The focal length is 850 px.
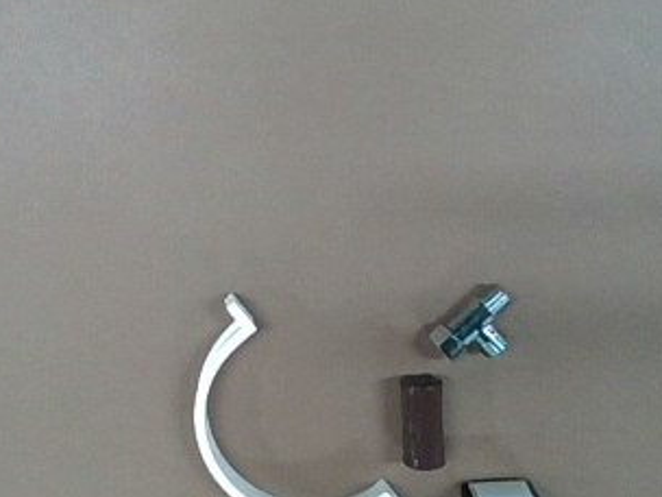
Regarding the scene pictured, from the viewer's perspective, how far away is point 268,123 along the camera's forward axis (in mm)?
576

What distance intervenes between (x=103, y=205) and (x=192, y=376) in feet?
0.447

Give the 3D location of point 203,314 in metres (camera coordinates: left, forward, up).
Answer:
(0.090, 0.592, -0.047)

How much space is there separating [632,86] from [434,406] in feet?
0.838

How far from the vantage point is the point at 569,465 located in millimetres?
634

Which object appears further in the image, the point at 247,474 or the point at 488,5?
the point at 247,474

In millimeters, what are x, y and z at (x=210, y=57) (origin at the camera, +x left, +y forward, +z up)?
(82, 565, 129)

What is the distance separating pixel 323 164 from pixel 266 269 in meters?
0.083

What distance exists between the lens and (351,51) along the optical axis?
22.57 inches

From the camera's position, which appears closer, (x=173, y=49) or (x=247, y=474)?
(x=173, y=49)

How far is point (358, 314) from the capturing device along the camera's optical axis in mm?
602

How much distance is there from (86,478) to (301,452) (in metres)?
0.158

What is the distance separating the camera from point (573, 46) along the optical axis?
23.11 inches

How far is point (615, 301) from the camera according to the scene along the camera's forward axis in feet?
2.028

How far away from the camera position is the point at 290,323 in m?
0.599

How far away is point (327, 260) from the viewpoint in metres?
0.594

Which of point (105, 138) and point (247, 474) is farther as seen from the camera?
point (247, 474)

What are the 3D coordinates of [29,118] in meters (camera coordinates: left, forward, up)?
(0.207, 0.559, 0.089)

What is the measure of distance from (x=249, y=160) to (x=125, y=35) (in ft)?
0.391

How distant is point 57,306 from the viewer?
22.88 inches

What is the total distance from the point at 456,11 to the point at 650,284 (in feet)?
0.764
